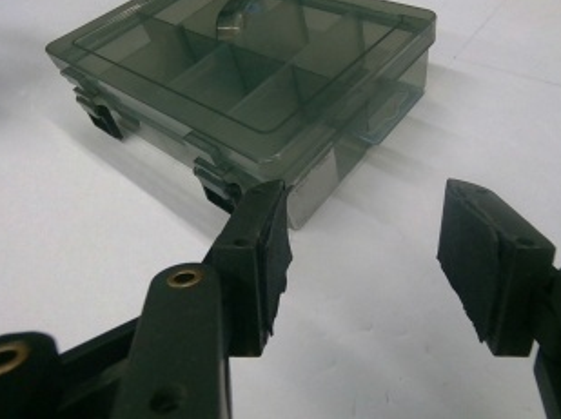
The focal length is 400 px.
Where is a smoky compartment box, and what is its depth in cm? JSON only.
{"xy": [187, 73], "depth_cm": 21.3}
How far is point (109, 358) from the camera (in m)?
0.066
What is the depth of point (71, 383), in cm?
6.2
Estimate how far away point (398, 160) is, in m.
0.210
